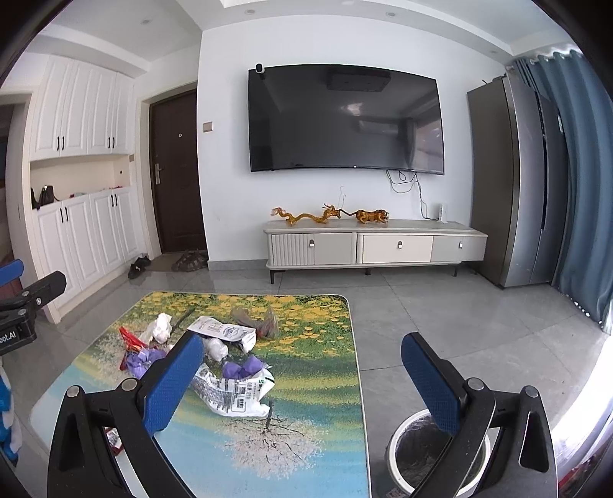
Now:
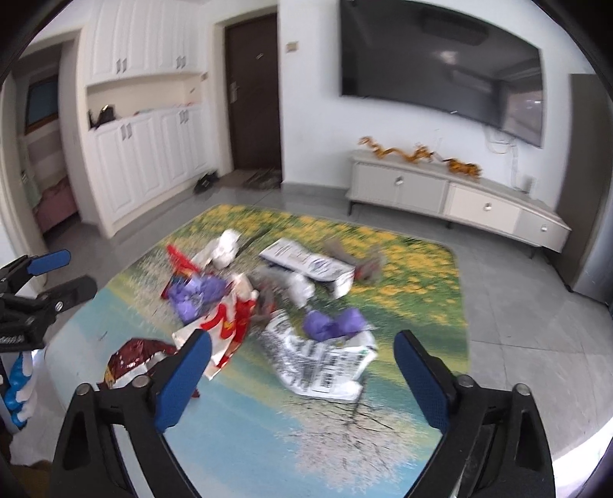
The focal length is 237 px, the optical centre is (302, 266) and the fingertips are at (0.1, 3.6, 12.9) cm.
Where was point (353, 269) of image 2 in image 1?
[254, 330]
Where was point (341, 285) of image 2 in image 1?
[246, 342]
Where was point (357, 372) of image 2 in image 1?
[260, 396]
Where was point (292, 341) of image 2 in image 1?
[212, 381]
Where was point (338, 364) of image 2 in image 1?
[247, 392]
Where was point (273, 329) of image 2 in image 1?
[198, 374]
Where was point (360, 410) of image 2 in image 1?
[271, 422]
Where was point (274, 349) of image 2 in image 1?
[201, 387]
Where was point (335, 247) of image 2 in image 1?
[242, 316]
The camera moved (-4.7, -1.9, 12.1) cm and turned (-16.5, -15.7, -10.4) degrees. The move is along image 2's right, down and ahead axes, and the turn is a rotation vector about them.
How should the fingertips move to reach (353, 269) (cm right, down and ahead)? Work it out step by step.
In image 1: (254, 330)
Lens distortion: too large to triangulate
Estimated depth ≈ 33.3 cm
Right of the camera ≈ 7.3 cm
Down from the camera ≈ 0.3 cm
From the fingertips = (right, down, depth) - fingertips = (7.3, 0.3, 33.3) - (0.1, 3.6, 12.9) = (7.2, -3.3, 20.4) cm
If I closed now, would that point be between the fingertips? no
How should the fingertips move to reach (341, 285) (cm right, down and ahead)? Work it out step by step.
In image 1: (246, 342)
Lens distortion: too large to triangulate
Estimated depth ≈ 30.4 cm
Right of the camera = (x - centre x) × depth / focal length = (341 - 302) × 30.4 / 237 = 5.0 cm
Down from the camera = (y - centre y) × depth / focal length = (285 - 266) × 30.4 / 237 = 2.4 cm
From the fingertips = (right, down, depth) - fingertips = (5.0, 2.4, 30.4) - (0.1, 3.6, 12.9) = (4.9, -1.2, 17.5) cm
If I closed now, would that point be between the fingertips? no
